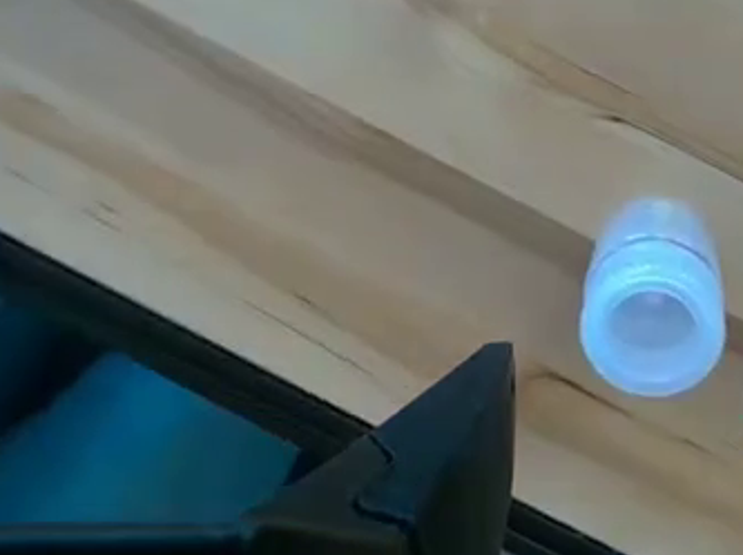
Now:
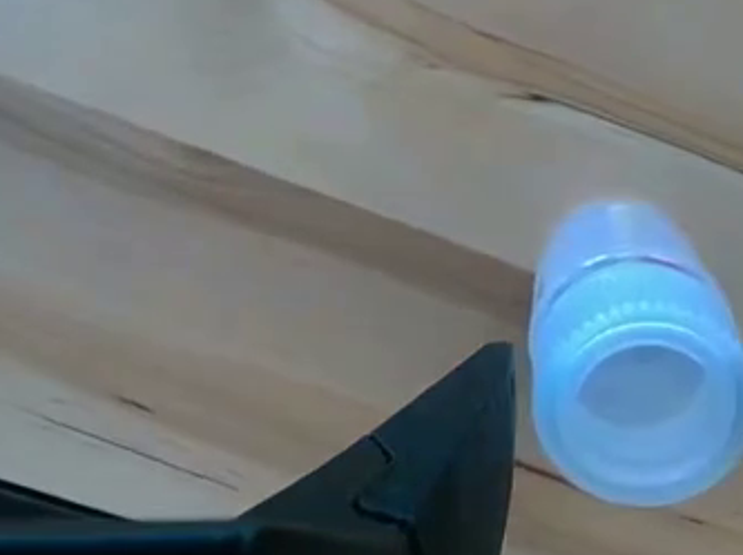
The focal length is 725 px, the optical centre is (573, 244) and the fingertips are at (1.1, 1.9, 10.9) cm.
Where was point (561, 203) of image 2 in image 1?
[620, 195]
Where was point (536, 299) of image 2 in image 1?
[593, 258]
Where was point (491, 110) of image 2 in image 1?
[582, 124]
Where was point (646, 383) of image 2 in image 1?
[650, 312]
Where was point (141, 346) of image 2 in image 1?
[319, 261]
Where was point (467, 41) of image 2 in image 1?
[573, 75]
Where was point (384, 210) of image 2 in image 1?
[497, 185]
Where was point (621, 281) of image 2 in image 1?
[649, 251]
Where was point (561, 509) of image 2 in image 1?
[589, 416]
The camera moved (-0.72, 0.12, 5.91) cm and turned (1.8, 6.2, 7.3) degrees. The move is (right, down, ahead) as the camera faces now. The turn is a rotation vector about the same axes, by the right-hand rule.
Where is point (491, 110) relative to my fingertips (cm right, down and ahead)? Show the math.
Match in image 1: (582, 124)
Lens distortion: small
Without the rotation = (582, 124) rotated by (-1.8, -6.2, -7.3) degrees = (490, 151)
Disparity in y = 151 − 110 = 41 px
Pixels from centre = 151 − 244 = -93 px
Depth = (focal length × move down − pixels from centre × move ahead) ÷ disparity = (725 × 0.12 − (-93) × 5.91) ÷ 41 = (87 − (-549.63)) ÷ 41 = 636.63 ÷ 41 = 15.5 cm
Right of the camera = (x − centre x) × depth ÷ focal length = (491 − 573) × 15.5 ÷ 725 = -1.8 cm
Down from the camera = (y − centre y) × depth ÷ focal length = (110 − 244) × 15.5 ÷ 725 = -2.9 cm
From the fingertips = (right, down, depth) − fingertips = (-1.8, -2.9, 15.5) − (1.1, 1.9, 10.9) = (-2.9, -4.8, 4.6) cm
Between the fingers? no
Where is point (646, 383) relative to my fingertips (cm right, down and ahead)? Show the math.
Match in image 1: (650, 312)
Lens distortion: small
Without the rotation = (650, 312) rotated by (-1.8, -6.2, -7.3) degrees = (581, 329)
Disparity in x = 581 − 646 = -65 px
Pixels from centre = 581 − 573 = 8 px
Depth = (focal length × move right − pixels from centre × move ahead) ÷ disparity = (725 × (-0.72) − 8 × 5.91) ÷ (-65) = (-522 − 47.28) ÷ (-65) = -569.28 ÷ (-65) = 8.8 cm
Right of the camera = (x − centre x) × depth ÷ focal length = (646 − 573) × 8.8 ÷ 725 = 0.9 cm
Down from the camera = (y − centre y) × depth ÷ focal length = (383 − 244) × 8.8 ÷ 725 = 1.7 cm
From the fingertips = (right, down, depth) − fingertips = (0.9, 1.7, 8.8) − (1.1, 1.9, 10.9) = (-0.2, -0.2, -2.1) cm
Between the fingers? yes
